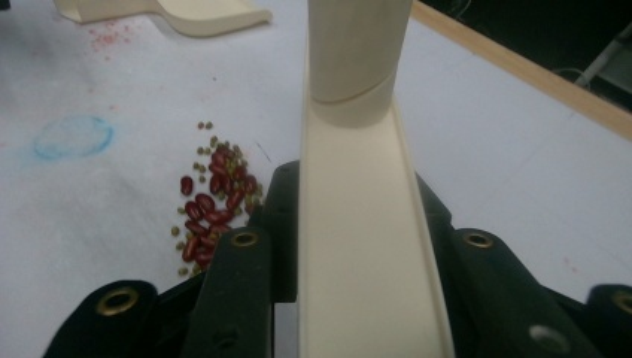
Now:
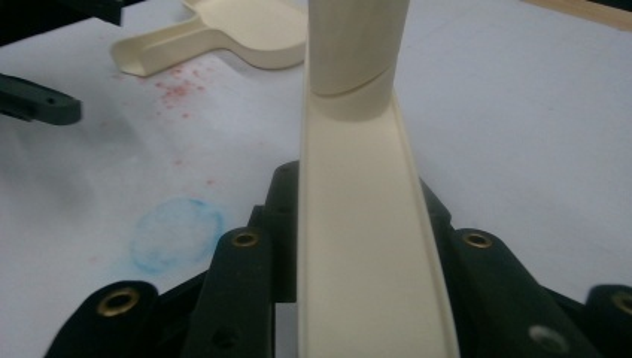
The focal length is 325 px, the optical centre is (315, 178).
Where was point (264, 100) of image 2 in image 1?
[176, 58]
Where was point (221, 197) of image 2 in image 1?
[117, 119]
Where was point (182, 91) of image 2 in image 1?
[110, 40]
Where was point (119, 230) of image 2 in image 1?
[29, 129]
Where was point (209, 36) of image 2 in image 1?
[145, 1]
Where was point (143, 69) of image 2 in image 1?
[80, 16]
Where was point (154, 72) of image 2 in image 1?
[90, 21]
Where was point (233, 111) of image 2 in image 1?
[148, 61]
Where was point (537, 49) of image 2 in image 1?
[406, 57]
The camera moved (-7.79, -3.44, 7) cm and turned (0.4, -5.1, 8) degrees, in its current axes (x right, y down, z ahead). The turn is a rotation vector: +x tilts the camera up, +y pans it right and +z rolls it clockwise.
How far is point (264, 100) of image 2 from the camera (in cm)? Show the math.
In image 1: (176, 58)
Lens distortion: small
Corrected for the turn = (176, 58) rotated by (-0.4, 5.1, -8) degrees = (195, 82)
Parallax in x = 195 - 264 = -69 px
Pixels from centre = 195 - 315 = -120 px
Depth = (focal length · move right - pixels from centre · move ahead) / parallax = (325 · (-7.79) - (-120) · 7) / (-69) = (-2531.75 - (-840)) / (-69) = -1691.75 / (-69) = 24.5 cm
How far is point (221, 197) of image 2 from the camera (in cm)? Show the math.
In image 1: (117, 119)
Lens distortion: small
Corrected for the turn = (117, 119) rotated by (-0.4, 5.1, -8) degrees = (149, 149)
Parallax in x = 149 - 221 = -72 px
Pixels from centre = 149 - 315 = -166 px
Depth = (focal length · move right - pixels from centre · move ahead) / parallax = (325 · (-7.79) - (-166) · 7) / (-72) = (-2531.75 - (-1162)) / (-72) = -1369.75 / (-72) = 19.0 cm
